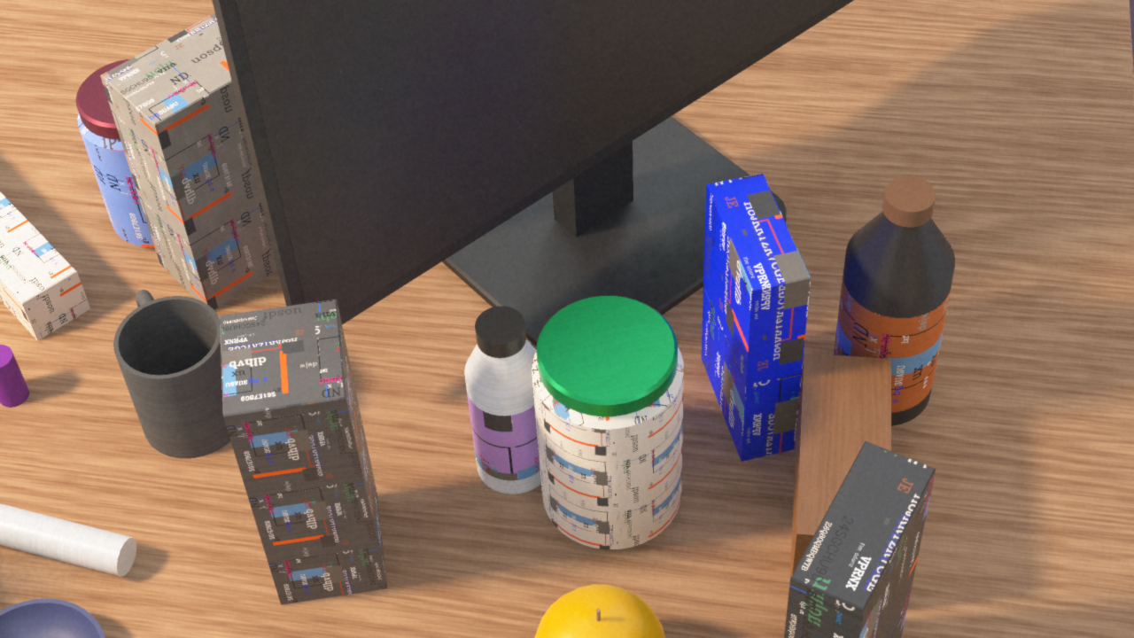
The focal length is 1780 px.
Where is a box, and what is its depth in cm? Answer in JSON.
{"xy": [302, 449], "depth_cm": 98.8}
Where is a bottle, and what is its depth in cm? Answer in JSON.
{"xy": [503, 402], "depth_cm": 107.7}
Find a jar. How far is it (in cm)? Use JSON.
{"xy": [609, 421], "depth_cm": 101.7}
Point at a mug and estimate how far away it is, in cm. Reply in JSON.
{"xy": [182, 397], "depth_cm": 113.1}
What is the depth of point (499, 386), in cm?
107.1
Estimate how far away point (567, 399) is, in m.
1.01
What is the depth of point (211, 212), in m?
1.20
